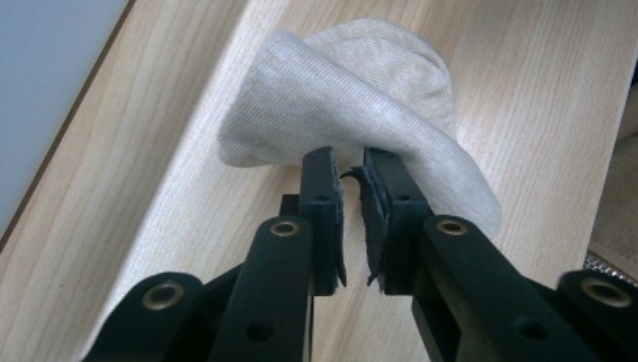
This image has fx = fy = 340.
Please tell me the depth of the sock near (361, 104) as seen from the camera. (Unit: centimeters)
Looks like 8.3 centimeters.
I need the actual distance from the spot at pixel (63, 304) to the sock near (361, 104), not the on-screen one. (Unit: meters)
About 0.134 meters apart.
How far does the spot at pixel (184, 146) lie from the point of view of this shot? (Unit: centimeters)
I'd say 14.1 centimeters.
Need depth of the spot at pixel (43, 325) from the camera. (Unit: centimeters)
Close to 12.9 centimeters.
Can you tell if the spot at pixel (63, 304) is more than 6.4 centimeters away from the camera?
yep
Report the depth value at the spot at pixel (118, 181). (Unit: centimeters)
The camera is 13.7 centimeters from the spot at pixel (118, 181).
